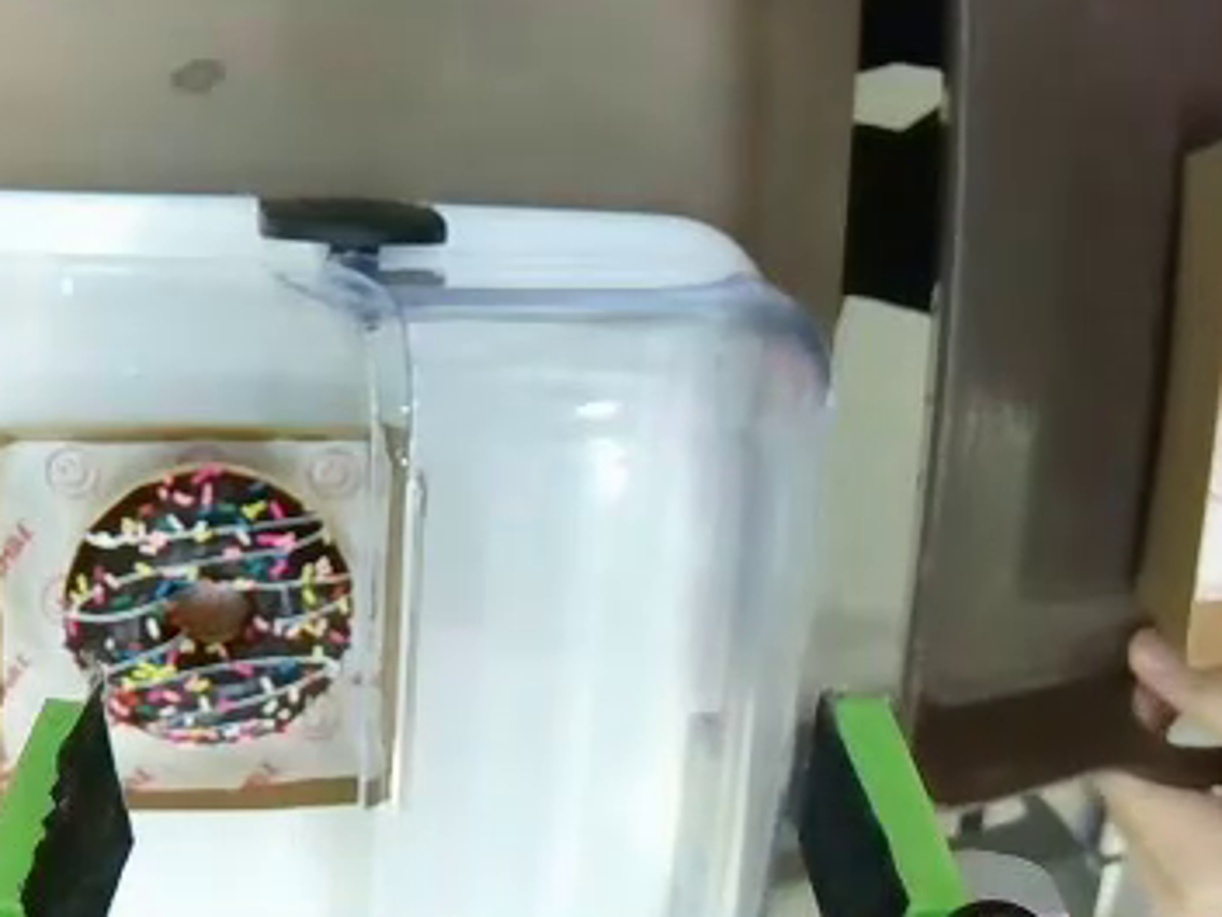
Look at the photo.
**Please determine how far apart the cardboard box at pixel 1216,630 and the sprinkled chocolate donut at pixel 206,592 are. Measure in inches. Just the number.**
11.9

